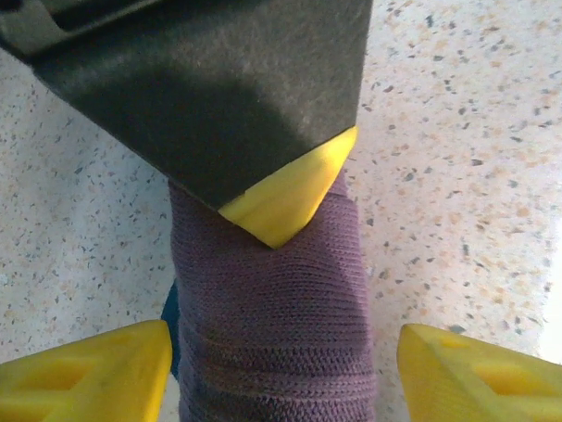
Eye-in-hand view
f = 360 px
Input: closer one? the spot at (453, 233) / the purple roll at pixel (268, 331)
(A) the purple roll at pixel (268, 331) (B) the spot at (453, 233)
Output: (A)
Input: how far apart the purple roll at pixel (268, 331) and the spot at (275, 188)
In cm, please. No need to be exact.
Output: 4 cm.
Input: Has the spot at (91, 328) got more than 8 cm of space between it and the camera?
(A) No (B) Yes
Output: (B)
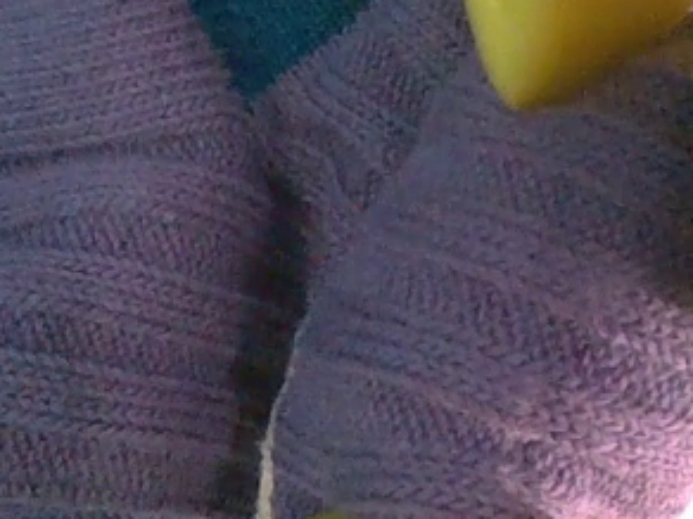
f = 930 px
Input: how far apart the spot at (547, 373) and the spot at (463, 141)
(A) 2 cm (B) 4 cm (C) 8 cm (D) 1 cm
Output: (A)
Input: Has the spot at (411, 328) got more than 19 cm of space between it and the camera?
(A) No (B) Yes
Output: (A)
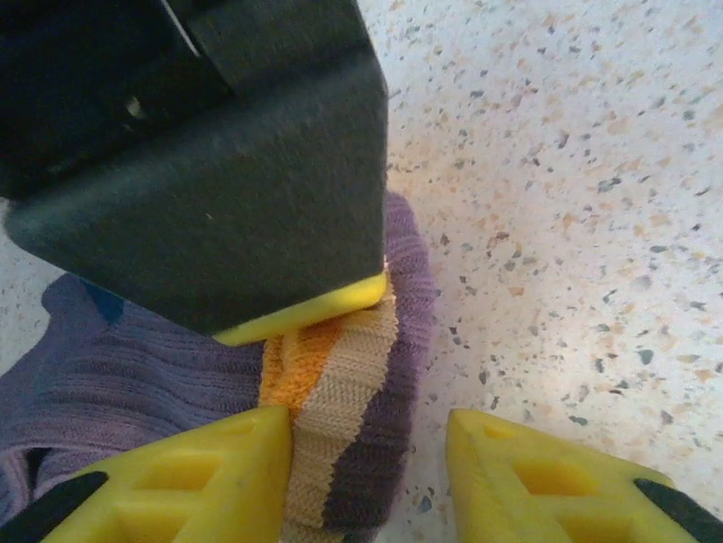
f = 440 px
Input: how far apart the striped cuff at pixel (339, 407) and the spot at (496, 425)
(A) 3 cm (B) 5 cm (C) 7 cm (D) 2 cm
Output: (A)
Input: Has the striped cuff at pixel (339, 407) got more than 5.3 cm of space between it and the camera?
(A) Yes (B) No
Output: (A)
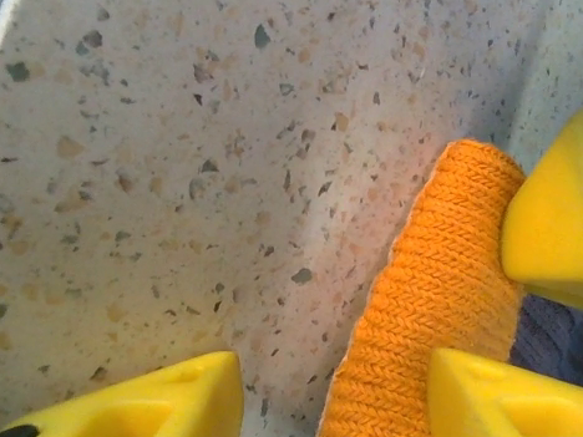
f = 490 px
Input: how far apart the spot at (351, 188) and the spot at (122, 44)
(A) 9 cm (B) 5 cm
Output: (B)
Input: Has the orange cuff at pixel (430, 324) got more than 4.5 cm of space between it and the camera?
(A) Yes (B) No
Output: (A)
